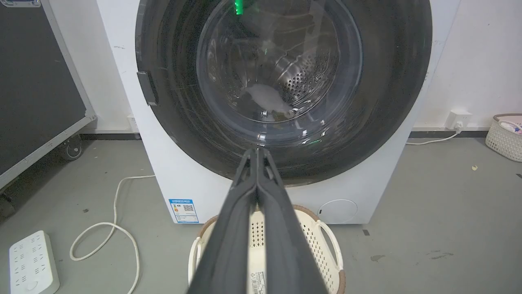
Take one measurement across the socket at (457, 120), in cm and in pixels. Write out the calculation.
True size ≈ 10.2 cm
Opposite edges: (454, 129), (462, 110)
Apparent size = √((462 - 454)² + (129 - 110)²) = 21 px
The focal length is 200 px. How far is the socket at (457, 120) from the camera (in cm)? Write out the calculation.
Distance from the camera = focal length · true size / apparent size = 200 · 10.2 / 21 = 97.1 cm
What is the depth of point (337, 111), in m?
0.41
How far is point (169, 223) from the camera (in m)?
0.65
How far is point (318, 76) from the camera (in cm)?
40.3
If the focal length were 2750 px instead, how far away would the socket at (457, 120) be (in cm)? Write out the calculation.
Distance from the camera = focal length · true size / apparent size = 2750 · 10.2 / 21 = 1335.7 cm
